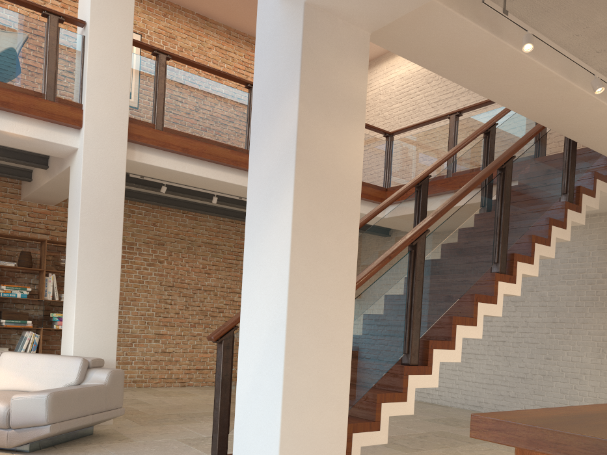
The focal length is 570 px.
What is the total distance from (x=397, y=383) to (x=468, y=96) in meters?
6.90

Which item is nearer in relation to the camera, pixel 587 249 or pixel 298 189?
pixel 298 189

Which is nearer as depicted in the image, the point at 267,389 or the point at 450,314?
the point at 267,389

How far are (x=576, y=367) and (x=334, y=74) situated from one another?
6064mm

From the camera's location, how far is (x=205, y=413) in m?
6.80

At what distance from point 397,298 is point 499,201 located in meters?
1.42

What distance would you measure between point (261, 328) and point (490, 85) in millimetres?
2391

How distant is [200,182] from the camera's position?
7232 mm

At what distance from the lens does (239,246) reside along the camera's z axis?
10492 mm

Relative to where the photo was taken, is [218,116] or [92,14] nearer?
[92,14]

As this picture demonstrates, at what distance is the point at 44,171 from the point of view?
288 inches

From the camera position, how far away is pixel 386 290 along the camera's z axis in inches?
153

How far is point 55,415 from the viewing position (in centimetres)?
433

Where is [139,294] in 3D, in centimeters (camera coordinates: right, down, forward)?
(-268, 108, 925)

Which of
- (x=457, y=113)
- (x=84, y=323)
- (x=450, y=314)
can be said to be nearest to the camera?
(x=450, y=314)

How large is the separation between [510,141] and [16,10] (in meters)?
7.02

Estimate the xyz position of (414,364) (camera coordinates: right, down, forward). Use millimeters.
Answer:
(789, 965, 3932)

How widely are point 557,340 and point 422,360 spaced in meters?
4.46

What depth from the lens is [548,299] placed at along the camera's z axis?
7.84 metres

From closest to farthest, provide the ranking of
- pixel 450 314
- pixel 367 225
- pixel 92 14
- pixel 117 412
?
pixel 450 314
pixel 117 412
pixel 92 14
pixel 367 225

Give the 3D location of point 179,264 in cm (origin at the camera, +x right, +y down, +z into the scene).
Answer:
(-212, 64, 974)

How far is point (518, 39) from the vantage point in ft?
11.9

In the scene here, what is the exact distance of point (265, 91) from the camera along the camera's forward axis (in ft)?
10.6
